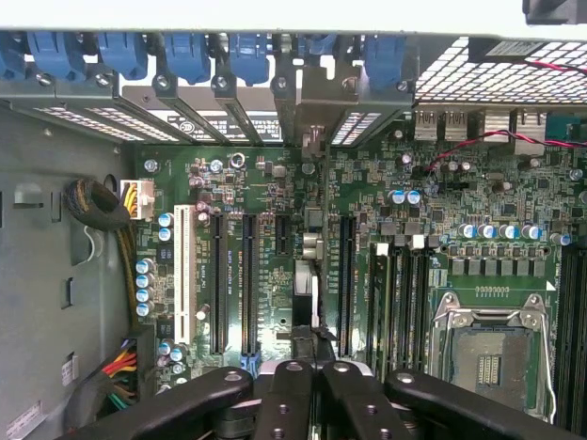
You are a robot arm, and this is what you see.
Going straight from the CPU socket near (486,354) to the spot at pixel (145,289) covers 0.22 meters.
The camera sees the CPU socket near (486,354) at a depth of 0.24 meters.
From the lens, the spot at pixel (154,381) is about 0.24 meters away.
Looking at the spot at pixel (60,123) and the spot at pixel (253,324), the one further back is the spot at pixel (253,324).
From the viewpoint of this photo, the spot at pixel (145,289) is 0.23 meters away.
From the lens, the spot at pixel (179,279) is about 0.23 meters away.
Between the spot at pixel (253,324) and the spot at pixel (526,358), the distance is 0.18 meters.
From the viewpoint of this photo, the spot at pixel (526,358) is 0.24 meters away.
